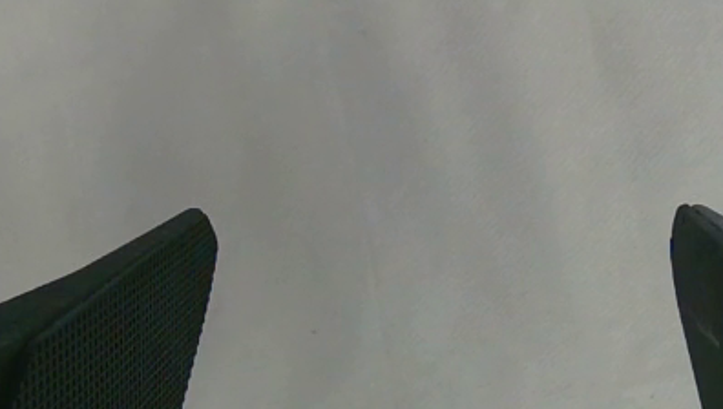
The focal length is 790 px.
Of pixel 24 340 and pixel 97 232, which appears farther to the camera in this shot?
pixel 97 232

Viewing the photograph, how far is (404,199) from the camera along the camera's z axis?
28.0cm

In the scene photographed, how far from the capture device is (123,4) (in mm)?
287

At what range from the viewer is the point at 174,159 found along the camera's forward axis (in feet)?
0.941

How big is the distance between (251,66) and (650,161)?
5.77 inches

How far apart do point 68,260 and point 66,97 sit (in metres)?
0.057

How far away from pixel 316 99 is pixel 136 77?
0.065m

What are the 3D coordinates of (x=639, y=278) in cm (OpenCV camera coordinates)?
(9.8, 2.6, 27.3)

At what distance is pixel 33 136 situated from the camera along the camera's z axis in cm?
29.1

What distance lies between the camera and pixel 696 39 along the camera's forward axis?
10.60 inches

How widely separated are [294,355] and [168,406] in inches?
6.05

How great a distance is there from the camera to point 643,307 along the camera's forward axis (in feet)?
0.896

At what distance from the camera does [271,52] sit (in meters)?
0.283

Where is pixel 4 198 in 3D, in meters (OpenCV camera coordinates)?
(-0.125, -0.003, 0.292)

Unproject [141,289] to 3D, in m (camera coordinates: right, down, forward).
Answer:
(-0.031, 0.012, 0.118)

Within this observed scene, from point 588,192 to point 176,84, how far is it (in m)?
0.152

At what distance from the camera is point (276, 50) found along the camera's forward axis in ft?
0.927

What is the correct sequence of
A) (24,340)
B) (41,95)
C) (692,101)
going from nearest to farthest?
(24,340) → (692,101) → (41,95)

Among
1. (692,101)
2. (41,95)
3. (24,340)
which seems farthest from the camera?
(41,95)

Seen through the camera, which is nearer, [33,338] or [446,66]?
[33,338]

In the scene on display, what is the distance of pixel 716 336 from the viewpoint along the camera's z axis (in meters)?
0.121

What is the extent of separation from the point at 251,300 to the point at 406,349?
0.057 m
